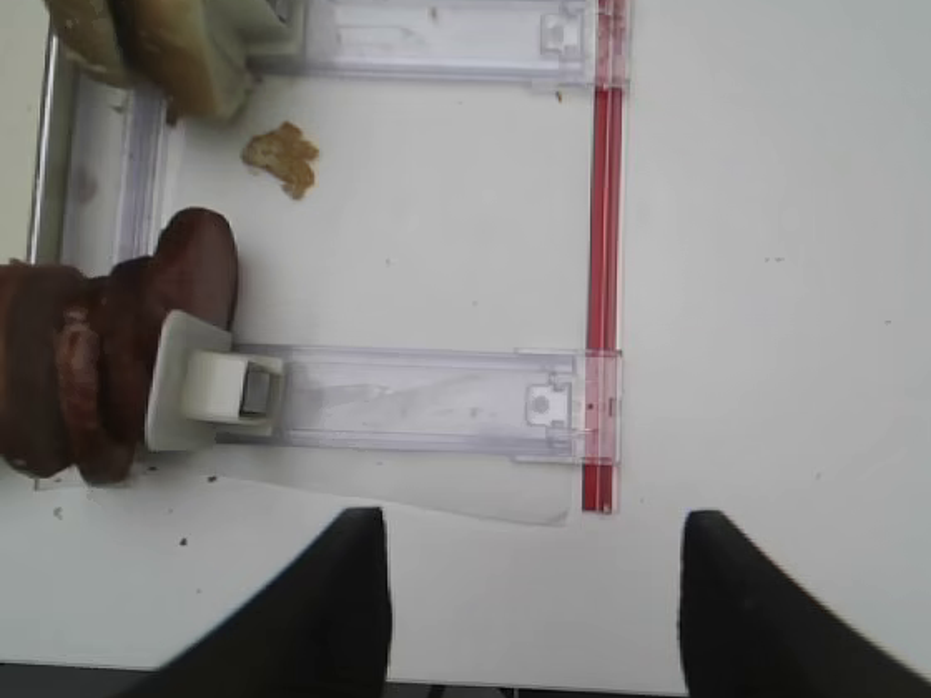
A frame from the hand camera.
I need the approach-axis distance from the fingertips to the crumb at pixel (278, 150). Report lengths in cm. Roughly is fine. Say it as you would aloud.
nineteen centimetres
pointing at the crumb at pixel (278, 150): required horizontal and vertical move
Report lengths in cm. Roughly is fine. Say it as you would aloud.
nine centimetres to the left, three centimetres up
